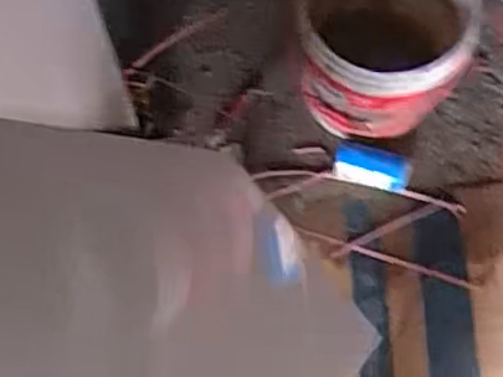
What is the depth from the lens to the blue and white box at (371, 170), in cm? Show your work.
Opposite edges: (333, 157), (409, 176)
Real size across the line of sight ≈ 17.8 cm
Size in pixels = √((409 - 333)² + (176 - 157)²) = 78 px
Focal length ≈ 710 px
Distance from the camera = focal length × real size / size in pixels = 710 × 17.8 / 78 = 162.0 cm
